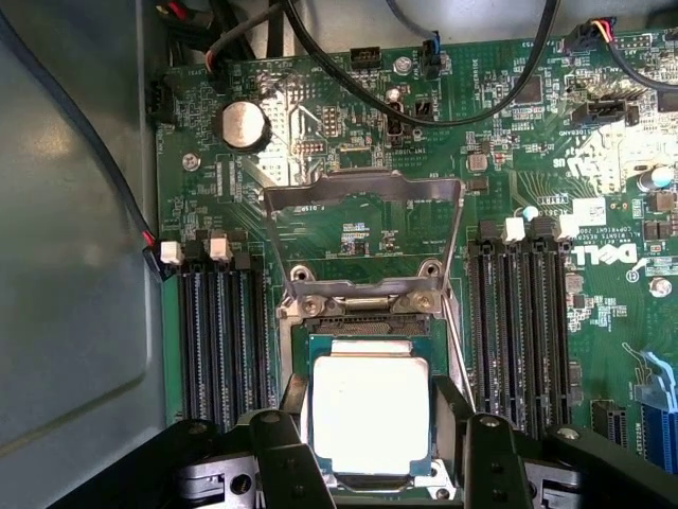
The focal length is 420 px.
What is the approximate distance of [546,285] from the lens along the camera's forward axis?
0.555 ft

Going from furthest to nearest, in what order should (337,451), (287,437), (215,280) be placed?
(215,280), (337,451), (287,437)

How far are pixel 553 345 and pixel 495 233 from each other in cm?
5.4

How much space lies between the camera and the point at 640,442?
0.556ft

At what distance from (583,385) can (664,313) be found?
4.4cm

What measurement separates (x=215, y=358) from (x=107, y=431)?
46 mm

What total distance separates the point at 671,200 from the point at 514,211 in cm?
6.2

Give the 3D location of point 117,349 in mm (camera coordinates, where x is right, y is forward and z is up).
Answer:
(-83, 155, -34)

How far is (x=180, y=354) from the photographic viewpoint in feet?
0.593

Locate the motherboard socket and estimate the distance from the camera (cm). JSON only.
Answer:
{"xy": [360, 321], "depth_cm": 17.4}

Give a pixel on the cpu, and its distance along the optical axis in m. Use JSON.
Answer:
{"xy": [371, 419], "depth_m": 0.135}

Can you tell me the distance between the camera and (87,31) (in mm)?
144

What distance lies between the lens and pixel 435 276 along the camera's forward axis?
6.77 inches

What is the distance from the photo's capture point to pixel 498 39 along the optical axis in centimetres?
18.8

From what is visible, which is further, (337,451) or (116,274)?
(116,274)

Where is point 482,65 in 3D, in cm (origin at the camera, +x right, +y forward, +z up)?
(6.1, 17.6, 8.3)

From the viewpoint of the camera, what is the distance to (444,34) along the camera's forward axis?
0.626ft

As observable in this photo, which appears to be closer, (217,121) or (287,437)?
(287,437)

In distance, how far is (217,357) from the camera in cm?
17.7
